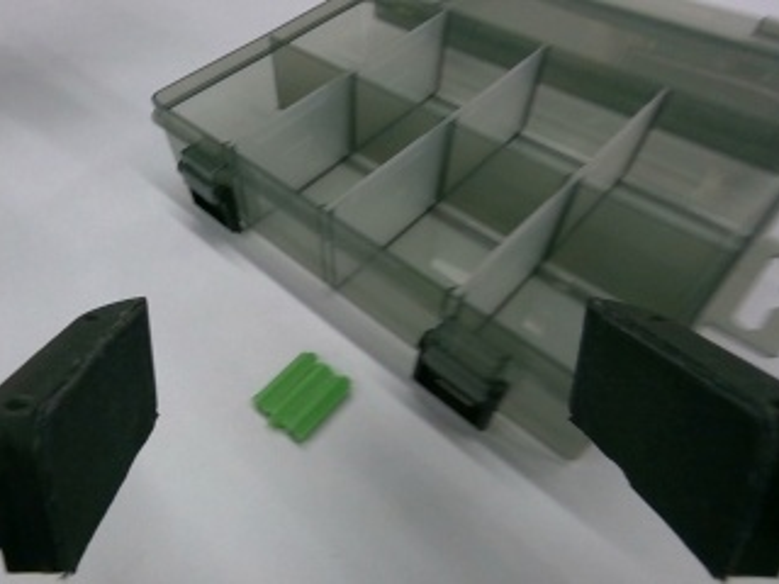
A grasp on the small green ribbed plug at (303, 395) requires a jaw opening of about 2.6 cm.
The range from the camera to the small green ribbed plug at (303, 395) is 16.8 cm.
